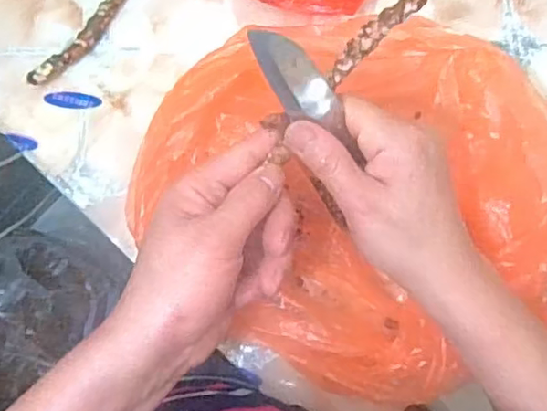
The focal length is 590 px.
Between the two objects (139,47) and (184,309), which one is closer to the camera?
(184,309)

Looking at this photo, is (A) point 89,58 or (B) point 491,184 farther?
(A) point 89,58

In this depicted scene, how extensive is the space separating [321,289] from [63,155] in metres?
0.197

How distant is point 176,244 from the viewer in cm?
27.6

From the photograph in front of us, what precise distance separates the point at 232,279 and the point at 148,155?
0.352 feet

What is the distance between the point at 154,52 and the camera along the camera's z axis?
41.7cm

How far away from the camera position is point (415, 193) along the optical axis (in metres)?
0.294

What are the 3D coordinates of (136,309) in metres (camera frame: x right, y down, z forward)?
(-0.064, 0.048, 0.276)

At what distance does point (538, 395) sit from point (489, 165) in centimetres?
13.7

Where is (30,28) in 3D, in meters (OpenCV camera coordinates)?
(-0.179, -0.130, 0.414)

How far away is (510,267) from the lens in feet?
1.137

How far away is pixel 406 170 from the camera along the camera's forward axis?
293mm

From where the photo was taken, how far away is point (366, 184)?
296mm

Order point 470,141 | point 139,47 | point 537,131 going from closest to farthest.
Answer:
point 537,131, point 470,141, point 139,47

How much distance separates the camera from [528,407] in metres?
0.303

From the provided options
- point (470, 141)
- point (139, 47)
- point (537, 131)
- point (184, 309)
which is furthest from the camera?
point (139, 47)

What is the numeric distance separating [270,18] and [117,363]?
265 millimetres

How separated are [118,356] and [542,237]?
0.235 metres

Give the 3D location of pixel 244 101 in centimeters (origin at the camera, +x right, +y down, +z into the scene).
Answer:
(-1.9, -6.7, 37.7)

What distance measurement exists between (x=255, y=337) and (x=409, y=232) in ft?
0.386

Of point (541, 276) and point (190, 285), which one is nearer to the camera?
point (190, 285)

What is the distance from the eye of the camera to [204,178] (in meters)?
0.293

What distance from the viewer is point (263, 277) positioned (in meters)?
0.300
